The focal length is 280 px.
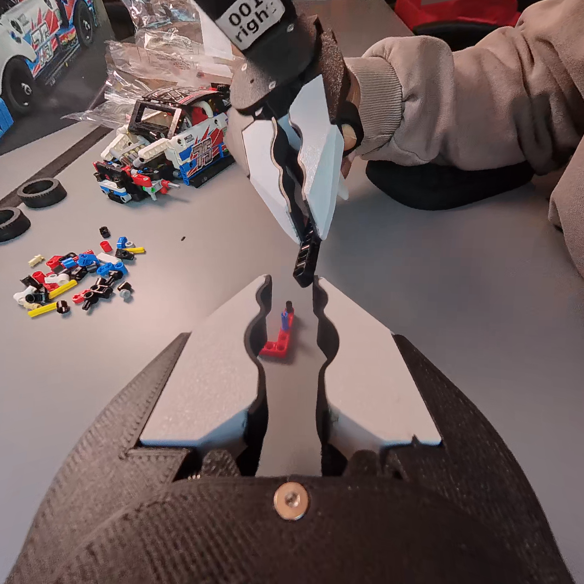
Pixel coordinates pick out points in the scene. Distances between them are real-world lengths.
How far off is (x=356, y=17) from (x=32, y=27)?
37.51 inches

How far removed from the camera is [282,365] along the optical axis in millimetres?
189

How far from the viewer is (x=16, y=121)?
42.7 centimetres

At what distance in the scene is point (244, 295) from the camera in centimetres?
11.5

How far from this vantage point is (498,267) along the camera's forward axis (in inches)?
9.56

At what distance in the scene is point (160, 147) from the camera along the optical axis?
0.319 meters

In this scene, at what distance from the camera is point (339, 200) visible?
319mm

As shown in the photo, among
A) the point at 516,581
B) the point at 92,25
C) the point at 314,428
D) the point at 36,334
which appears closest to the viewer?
the point at 516,581

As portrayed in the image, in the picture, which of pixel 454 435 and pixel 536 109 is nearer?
pixel 454 435

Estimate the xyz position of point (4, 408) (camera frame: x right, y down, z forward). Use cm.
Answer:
(-18.0, 7.3, 17.5)

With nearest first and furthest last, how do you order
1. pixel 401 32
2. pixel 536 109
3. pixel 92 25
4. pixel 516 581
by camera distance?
pixel 516 581, pixel 536 109, pixel 92 25, pixel 401 32

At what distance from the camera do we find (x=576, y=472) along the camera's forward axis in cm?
14.2

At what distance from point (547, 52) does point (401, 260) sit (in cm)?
21.3

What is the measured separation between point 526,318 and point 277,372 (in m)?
0.186

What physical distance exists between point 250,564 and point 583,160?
30.8cm

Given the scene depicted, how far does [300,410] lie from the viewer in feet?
0.553

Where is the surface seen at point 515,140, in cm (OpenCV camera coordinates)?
(21.0, -14.0, 27.4)

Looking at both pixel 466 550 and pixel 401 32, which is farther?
pixel 401 32

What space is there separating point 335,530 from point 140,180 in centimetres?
35.0

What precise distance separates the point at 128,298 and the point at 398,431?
0.766ft

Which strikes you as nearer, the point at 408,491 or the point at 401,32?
the point at 408,491

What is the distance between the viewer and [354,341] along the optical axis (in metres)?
0.091

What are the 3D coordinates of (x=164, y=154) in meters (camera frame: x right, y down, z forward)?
(-0.151, -0.161, 0.346)
